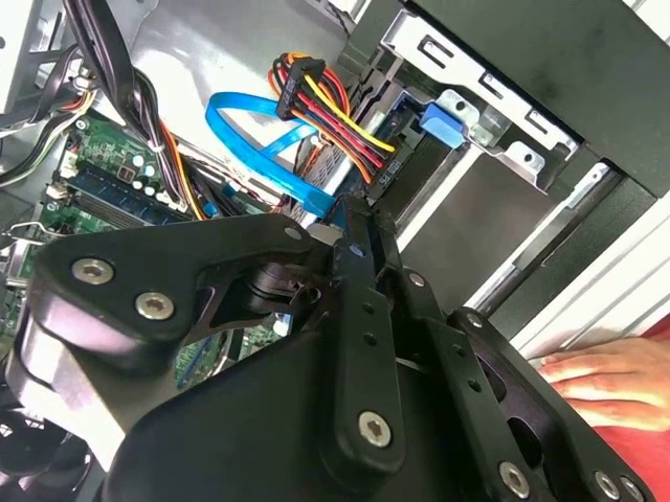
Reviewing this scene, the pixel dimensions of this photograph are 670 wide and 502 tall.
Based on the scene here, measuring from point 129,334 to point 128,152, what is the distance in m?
0.273

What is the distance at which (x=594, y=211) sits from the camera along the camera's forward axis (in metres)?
0.159

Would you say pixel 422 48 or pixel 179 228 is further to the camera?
pixel 422 48

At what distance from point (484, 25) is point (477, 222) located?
0.130m

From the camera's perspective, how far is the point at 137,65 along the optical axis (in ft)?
0.936

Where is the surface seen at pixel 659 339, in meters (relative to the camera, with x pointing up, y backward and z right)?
(-0.094, -0.428, 0.340)

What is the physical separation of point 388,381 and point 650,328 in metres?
0.491

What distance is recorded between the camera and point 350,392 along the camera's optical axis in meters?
0.066

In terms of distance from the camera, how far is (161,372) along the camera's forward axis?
70 mm

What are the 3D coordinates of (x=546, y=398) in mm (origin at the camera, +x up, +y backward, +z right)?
(-35, -96, 50)

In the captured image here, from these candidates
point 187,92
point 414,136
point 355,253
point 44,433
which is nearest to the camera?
point 355,253

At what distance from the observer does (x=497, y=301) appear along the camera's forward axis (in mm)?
179

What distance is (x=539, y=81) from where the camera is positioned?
0.135 m

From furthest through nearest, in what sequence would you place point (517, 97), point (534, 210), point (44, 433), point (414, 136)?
point (44, 433) → point (534, 210) → point (414, 136) → point (517, 97)

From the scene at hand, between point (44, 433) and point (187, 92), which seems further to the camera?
point (44, 433)

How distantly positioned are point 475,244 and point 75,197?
279 millimetres

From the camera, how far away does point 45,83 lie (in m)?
0.222

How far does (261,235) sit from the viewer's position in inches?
4.04

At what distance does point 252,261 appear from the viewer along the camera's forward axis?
0.097 m

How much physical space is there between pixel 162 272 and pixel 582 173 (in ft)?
0.498

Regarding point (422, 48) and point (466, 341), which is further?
point (422, 48)

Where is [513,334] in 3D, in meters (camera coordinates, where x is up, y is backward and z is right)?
(-0.038, -0.185, 0.081)

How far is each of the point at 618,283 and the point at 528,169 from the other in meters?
0.305
